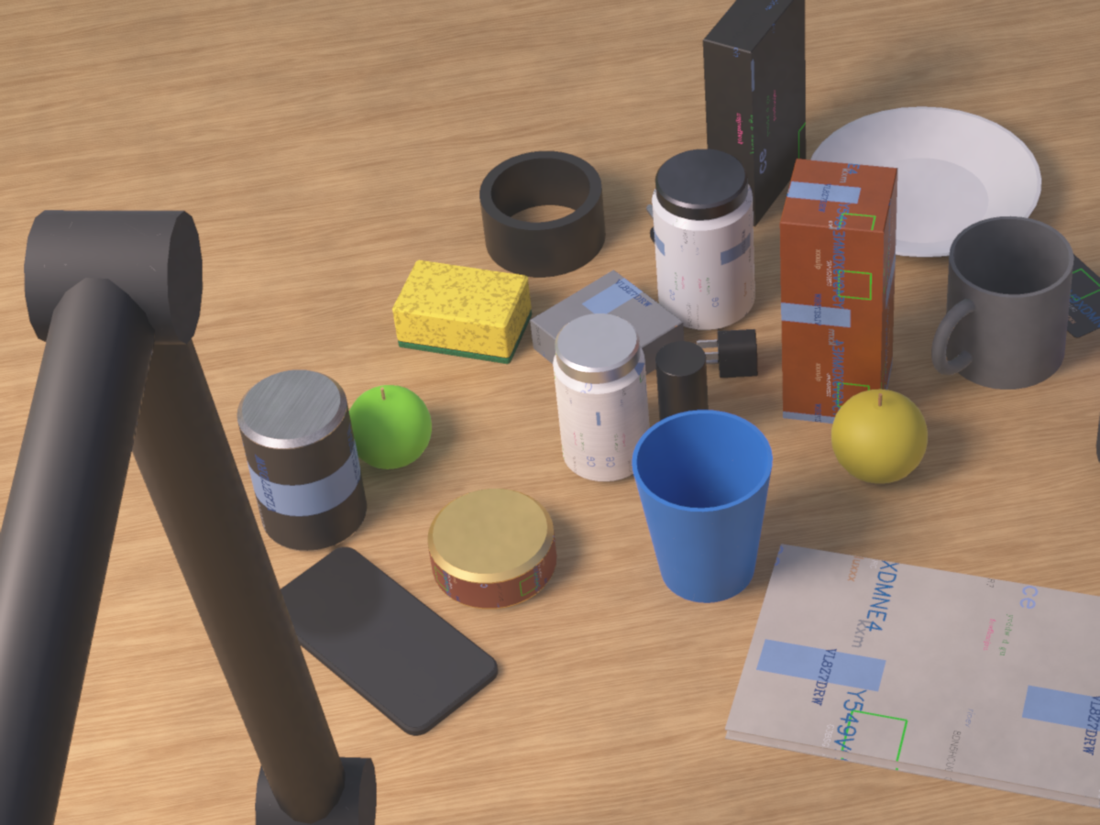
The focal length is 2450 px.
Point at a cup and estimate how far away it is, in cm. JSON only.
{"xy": [704, 478], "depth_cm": 163.3}
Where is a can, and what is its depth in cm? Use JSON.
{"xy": [492, 548], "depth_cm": 162.4}
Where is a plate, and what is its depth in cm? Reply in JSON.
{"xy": [940, 170], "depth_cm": 190.9}
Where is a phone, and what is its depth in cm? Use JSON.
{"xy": [385, 642], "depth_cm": 161.0}
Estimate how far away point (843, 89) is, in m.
1.997
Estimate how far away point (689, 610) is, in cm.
161.9
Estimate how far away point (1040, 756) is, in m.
1.501
